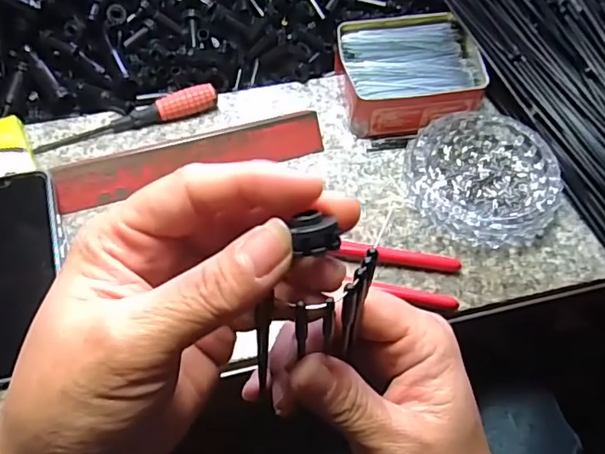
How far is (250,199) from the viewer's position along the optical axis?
16.3 cm

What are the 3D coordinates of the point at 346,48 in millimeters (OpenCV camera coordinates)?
(41, -165, 500)

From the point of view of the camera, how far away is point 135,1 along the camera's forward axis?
52.5 centimetres

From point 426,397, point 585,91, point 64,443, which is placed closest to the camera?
point 64,443

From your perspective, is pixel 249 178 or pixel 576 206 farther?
pixel 576 206

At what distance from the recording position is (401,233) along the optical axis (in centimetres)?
44.3

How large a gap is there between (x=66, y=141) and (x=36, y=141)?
2.6 centimetres

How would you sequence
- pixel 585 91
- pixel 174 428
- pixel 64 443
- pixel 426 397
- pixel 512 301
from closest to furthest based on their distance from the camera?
pixel 64 443, pixel 174 428, pixel 426 397, pixel 512 301, pixel 585 91

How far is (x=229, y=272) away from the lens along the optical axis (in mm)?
156

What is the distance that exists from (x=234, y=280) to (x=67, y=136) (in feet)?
1.318

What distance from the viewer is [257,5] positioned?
1.769 ft

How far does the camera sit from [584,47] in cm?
47.5

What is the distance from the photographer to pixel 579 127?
459 millimetres

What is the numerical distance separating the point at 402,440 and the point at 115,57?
0.447m

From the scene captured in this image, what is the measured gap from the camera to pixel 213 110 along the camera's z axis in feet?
1.674

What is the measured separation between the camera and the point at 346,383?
190mm

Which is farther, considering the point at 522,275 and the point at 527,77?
the point at 527,77

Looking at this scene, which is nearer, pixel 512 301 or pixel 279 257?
pixel 279 257

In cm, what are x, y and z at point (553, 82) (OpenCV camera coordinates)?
(22.2, -12.8, 47.6)

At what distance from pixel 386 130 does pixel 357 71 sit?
0.060 metres

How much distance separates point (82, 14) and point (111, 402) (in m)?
0.487

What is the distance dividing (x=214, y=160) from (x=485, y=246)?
0.236 metres

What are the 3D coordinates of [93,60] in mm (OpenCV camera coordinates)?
(-200, -159, 517)
